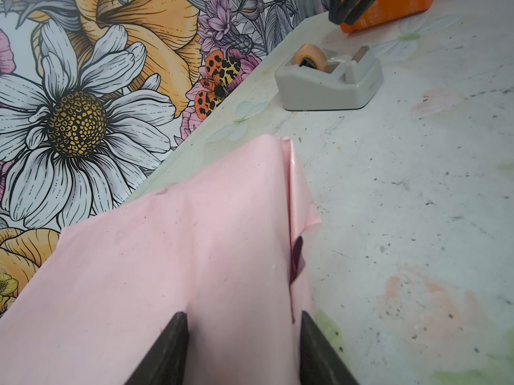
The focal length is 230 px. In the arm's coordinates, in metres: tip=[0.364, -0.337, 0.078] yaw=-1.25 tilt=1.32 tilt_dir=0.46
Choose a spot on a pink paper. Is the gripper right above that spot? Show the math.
Pink paper: pixel (190, 250)
Spot straight below the gripper: (240, 328)
Offset right in the picture ≈ -0.021 m
Offset up in the picture ≈ 0.034 m
Picture right, in the arm's axes = (cos(yaw), sin(yaw)) = (cos(-1.25), sin(-1.25)) = (0.315, -0.949)
Picture up, in the arm's axes = (-sin(yaw), cos(yaw)) = (0.949, 0.315)
Move = offset right × picture right + offset up × picture up = -0.021 × (0.315, -0.949) + 0.034 × (0.949, 0.315) = (0.026, 0.031) m
Goal = tip + move = (0.364, -0.337) + (0.026, 0.031) = (0.390, -0.306) m
Length of the move = √(0.026² + 0.031²) = 0.040 m
Lined up (within 0.02 m)? 0.040 ≥ 0.02, so no
